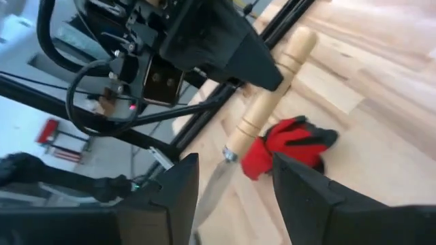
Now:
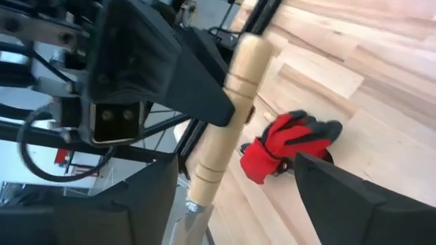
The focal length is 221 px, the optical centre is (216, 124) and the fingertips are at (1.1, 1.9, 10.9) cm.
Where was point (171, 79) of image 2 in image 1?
[236, 49]
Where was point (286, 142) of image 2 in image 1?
[286, 142]
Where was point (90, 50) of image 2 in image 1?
[176, 15]
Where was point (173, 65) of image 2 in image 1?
[241, 38]
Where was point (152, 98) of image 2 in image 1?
[215, 62]
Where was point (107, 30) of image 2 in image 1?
[195, 3]
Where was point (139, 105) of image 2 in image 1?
[180, 76]
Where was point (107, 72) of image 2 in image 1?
[184, 36]
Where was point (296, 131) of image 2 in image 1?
[296, 133]
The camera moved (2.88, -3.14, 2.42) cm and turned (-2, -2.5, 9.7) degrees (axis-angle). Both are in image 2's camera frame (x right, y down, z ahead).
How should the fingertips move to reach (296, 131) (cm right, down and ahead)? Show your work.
Same point in image 1: (296, 133)
Lens distortion: small
Without the rotation = (296, 133) rotated by (2, 2.5, -9.7) degrees = (307, 111)
Parallax in y = 111 - 131 = -20 px
Pixels from centre = 111 - 124 = -13 px
Depth = (focal length × move down - pixels from centre × move ahead) / parallax = (221 × (-3.14) - (-13) × 2.42) / (-20) = (-693.94 - (-31.46)) / (-20) = -662.48 / (-20) = 33.1 cm
Right of the camera = (x - centre x) × depth / focal length = (296 - 216) × 33.1 / 221 = 12.0 cm
Down from the camera = (y - centre y) × depth / focal length = (131 - 124) × 33.1 / 221 = 1.0 cm
Offset = (right, down, depth) - fingertips = (12.0, 1.0, 33.1) - (1.1, 1.9, 10.9) = (10.9, -0.9, 22.2) cm
Would closing now pinch that exact spot? no
